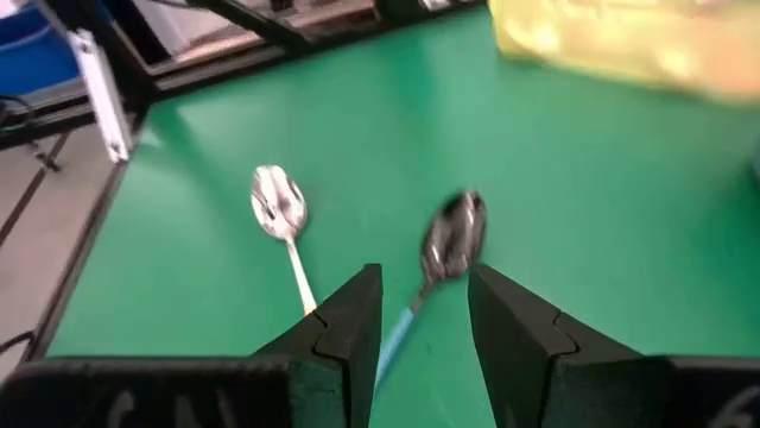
Input: In standard pixel coordinates, does the plain metal spoon seen at (x=278, y=201) have a smaller x-coordinate than the light blue handle seen at (x=399, y=331)?
Output: Yes.
Input: Someone who gets it wrong says the plain metal spoon seen at (x=278, y=201) is on which side of the gripper in the camera view, right or left?
Output: Right.
